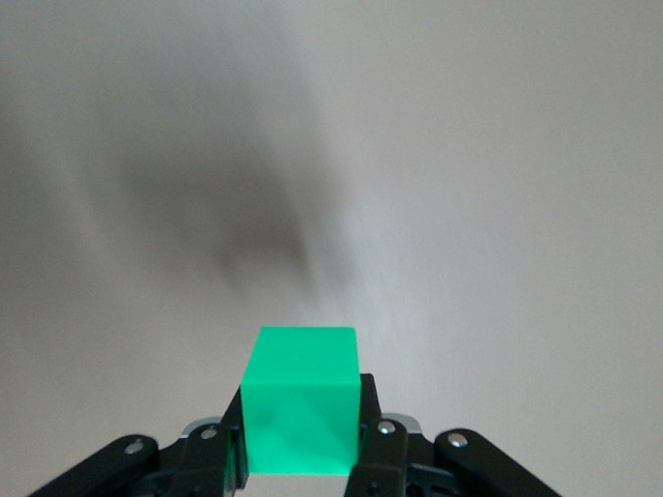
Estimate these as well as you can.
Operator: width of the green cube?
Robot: Approx. 35 mm.
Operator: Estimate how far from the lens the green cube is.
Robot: Approx. 120 mm.
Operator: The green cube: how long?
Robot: Approx. 50 mm.
